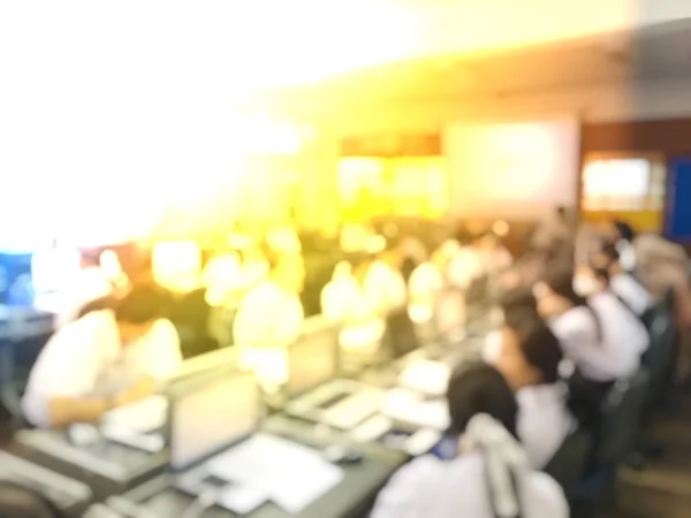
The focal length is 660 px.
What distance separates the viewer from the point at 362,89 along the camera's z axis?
328 cm

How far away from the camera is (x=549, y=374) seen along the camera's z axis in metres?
1.98

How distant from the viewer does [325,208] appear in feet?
11.0

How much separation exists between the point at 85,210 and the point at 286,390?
140 centimetres

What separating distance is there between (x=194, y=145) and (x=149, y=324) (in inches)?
43.6

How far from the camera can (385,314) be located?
3070 millimetres

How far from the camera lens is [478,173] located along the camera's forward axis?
3.02 m

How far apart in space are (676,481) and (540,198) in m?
1.38

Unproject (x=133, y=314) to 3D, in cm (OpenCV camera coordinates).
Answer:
(-74, 20, 231)

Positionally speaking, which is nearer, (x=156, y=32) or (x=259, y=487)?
(x=259, y=487)

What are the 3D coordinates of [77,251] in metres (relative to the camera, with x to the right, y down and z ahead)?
(-1.26, -0.04, 3.10)

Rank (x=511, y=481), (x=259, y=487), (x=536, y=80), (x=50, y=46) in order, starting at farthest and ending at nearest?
1. (x=536, y=80)
2. (x=50, y=46)
3. (x=259, y=487)
4. (x=511, y=481)

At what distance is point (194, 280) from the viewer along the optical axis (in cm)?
348

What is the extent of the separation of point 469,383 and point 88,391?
1344mm

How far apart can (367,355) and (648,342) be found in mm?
1256

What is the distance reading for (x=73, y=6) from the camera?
8.70 ft

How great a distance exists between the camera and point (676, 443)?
3.19 metres

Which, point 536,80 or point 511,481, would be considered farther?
point 536,80

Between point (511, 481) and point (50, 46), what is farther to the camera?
point (50, 46)

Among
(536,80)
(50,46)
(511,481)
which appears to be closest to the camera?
(511,481)

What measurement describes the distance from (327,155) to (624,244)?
4.86 feet

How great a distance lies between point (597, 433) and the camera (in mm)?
2082

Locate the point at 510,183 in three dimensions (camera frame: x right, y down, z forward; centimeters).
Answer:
(75, -34, 300)
